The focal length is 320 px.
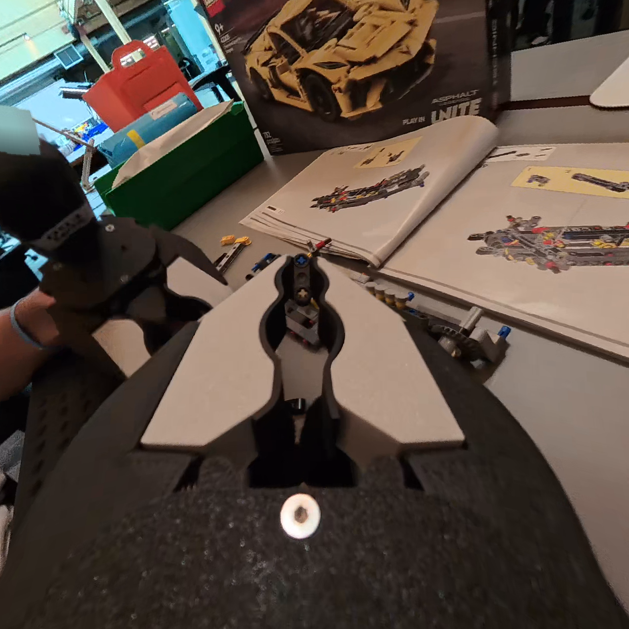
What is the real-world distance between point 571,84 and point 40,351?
2.174 ft

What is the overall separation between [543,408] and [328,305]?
5.26 inches

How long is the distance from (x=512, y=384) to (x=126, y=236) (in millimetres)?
257

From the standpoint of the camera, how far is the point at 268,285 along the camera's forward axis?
11.1 centimetres

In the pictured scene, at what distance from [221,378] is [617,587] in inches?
6.19

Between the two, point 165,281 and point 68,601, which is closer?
point 68,601

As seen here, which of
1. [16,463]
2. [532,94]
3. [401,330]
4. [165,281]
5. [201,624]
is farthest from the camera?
[16,463]

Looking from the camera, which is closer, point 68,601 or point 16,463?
point 68,601

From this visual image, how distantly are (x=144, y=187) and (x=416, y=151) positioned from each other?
0.41 meters

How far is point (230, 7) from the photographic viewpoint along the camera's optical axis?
1.364ft

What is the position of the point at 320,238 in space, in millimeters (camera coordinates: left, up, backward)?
(-5, 80, -328)

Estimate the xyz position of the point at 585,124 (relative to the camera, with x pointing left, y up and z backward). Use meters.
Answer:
(-0.247, 0.175, -0.291)

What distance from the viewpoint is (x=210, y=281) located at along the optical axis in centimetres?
22.2

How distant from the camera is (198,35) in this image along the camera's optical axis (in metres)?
4.59

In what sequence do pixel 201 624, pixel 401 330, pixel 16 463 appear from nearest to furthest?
1. pixel 201 624
2. pixel 401 330
3. pixel 16 463

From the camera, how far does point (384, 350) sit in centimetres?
8.7

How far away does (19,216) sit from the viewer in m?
0.15

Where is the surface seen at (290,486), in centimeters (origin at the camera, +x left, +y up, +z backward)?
(1.5, -9.6, -19.0)

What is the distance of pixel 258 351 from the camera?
86 millimetres

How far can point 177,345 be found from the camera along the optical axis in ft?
0.28

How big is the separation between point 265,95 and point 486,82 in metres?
0.33

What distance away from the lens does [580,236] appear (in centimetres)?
21.5

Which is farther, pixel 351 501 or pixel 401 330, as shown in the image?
pixel 401 330
